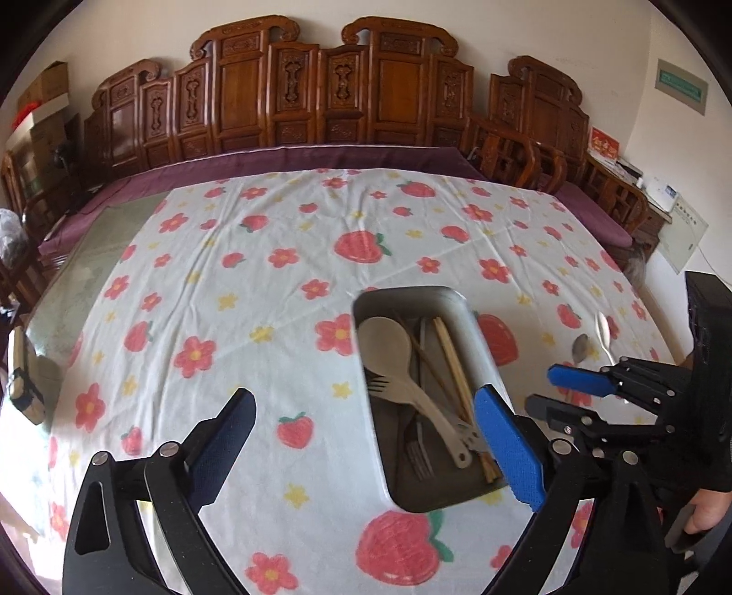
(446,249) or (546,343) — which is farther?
(446,249)

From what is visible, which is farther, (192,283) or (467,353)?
(192,283)

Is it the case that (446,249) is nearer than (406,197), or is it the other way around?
(446,249)

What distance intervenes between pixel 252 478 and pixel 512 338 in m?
0.332

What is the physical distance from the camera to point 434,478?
0.711 ft

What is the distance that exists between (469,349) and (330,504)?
8.02 inches

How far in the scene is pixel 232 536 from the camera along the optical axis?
16.5cm

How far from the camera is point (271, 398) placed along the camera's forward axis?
0.257m

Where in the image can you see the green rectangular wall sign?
(680, 86)

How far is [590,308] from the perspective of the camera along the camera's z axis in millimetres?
374

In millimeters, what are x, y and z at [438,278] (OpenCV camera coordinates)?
(101, -47, 382)

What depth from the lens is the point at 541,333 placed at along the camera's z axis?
331 mm

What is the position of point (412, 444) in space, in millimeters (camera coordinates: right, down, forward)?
(44, 122, 236)

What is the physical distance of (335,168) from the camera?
0.866 meters

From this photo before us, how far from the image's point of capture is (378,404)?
261 mm

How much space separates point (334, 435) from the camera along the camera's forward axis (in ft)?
0.785

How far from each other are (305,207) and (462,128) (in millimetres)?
1043

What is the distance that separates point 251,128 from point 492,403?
134.7 centimetres
